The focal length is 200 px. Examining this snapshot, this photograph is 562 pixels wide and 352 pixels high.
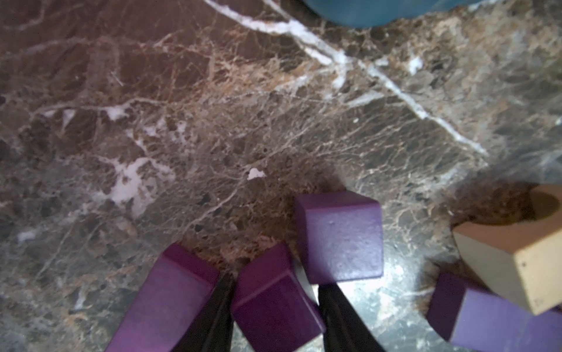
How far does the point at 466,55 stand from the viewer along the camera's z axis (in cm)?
10.7

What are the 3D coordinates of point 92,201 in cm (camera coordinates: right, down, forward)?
(-9.3, 1.5, 10.0)

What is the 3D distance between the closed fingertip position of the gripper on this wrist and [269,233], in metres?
0.022

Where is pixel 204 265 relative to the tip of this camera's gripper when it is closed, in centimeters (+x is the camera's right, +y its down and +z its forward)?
(-3.7, -0.6, 0.5)

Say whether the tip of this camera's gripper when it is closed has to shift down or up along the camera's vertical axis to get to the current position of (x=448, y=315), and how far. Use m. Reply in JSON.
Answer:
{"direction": "down", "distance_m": 0.020}

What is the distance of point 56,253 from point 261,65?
0.139 metres

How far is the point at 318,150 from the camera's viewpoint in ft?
0.344

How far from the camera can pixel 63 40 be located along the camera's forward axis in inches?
3.78

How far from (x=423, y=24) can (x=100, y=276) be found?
210 millimetres

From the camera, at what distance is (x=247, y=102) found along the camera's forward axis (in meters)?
0.102

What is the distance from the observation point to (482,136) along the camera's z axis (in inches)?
4.31

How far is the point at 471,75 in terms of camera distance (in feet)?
0.353

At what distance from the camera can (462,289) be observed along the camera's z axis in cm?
9.9

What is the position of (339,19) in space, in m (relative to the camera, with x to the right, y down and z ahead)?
(0.031, -0.068, 0.095)

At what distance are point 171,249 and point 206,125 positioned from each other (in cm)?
6.0

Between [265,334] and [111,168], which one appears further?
[111,168]

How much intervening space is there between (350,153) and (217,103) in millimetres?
74

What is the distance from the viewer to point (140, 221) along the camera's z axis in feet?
0.334

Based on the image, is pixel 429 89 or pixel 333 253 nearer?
pixel 333 253

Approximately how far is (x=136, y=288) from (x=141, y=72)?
10.4cm

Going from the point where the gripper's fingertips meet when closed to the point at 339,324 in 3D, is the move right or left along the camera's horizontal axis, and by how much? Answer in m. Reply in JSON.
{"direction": "right", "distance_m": 0.022}

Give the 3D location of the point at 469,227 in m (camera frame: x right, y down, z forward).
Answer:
(0.104, 0.028, 0.105)

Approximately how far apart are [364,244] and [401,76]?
8.6 cm

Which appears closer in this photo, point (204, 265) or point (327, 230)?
point (327, 230)

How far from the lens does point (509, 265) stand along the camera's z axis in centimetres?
8.6
